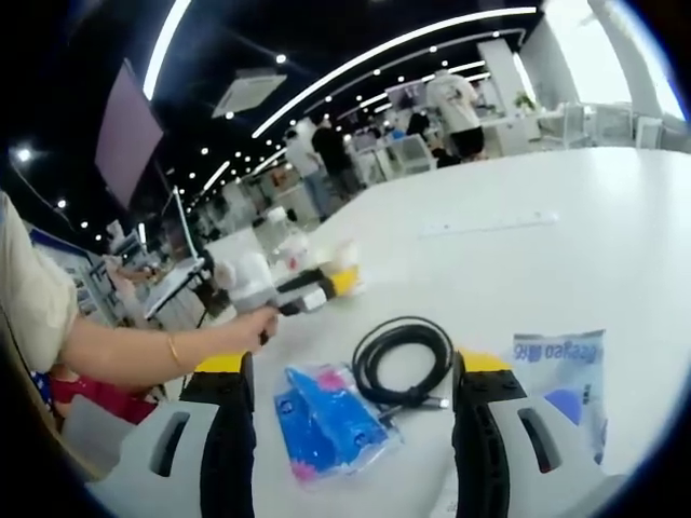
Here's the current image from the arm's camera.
The distance of the surface at (418, 123) from the surface at (382, 390) is about 2643 millimeters.
The distance of the surface at (212, 90) from the surface at (429, 330) is about 3701 millimeters.
The distance of the surface at (520, 229) from the surface at (215, 247) is about 2219 millimeters.
From the viewpoint of this photo, the surface at (418, 123) is 2174 millimeters away.
From the look of it, the surface at (520, 229) is 316 millimeters from the camera.
From the viewpoint of this photo, the surface at (215, 247) is 1886 millimeters away.
